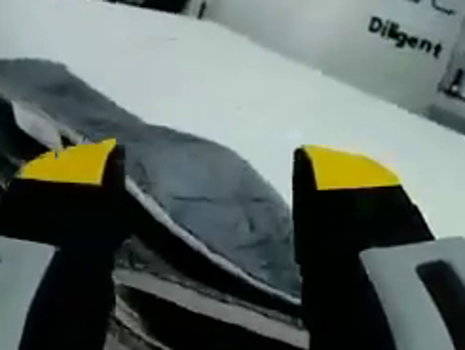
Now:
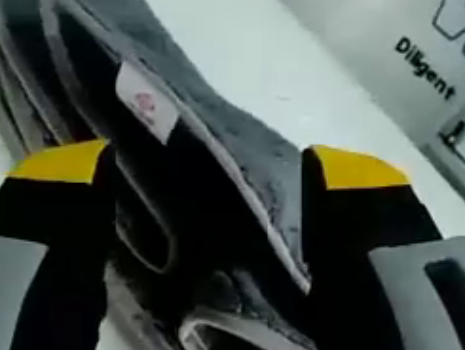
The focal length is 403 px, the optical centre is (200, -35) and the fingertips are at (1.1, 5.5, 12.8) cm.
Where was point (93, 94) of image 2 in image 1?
[18, 144]
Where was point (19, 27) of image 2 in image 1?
out of view
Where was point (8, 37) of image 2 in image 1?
out of view
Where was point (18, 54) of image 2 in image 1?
out of view
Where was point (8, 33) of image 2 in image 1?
out of view
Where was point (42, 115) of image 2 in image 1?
out of view
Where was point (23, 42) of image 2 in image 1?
out of view
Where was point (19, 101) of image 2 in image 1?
out of view
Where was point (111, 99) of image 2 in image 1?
[34, 146]
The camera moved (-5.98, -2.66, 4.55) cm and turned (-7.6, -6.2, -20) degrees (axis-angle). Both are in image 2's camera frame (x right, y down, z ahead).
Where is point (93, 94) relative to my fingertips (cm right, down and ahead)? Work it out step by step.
In image 1: (18, 144)
Lens distortion: too large to triangulate
Estimated depth ≈ 16.9 cm
Right of the camera ≈ -4.7 cm
Down from the camera ≈ 5.7 cm
Offset = (right, down, depth) − fingertips = (-4.7, 5.7, 16.9) − (1.1, 5.5, 12.8) = (-5.8, 0.2, 4.1) cm
Would closing now pinch that exact spot? no
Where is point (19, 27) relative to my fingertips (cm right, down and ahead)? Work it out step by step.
In image 1: out of view, so can't triangulate
Estimated depth ≈ 18.0 cm
Right of the camera ≈ -8.8 cm
Down from the camera ≈ 3.0 cm
Offset = (right, down, depth) − fingertips = (-8.8, 3.0, 18.0) − (1.1, 5.5, 12.8) = (-9.9, -2.5, 5.2) cm
Would closing now pinch that exact spot? no
